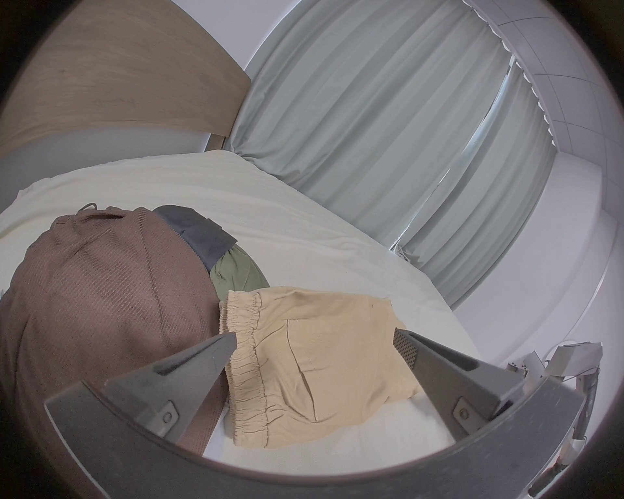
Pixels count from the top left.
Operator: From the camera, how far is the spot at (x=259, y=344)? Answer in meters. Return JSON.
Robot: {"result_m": 0.152}
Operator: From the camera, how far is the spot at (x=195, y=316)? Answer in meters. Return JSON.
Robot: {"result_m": 0.151}
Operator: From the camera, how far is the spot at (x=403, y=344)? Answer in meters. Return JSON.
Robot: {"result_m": 0.081}
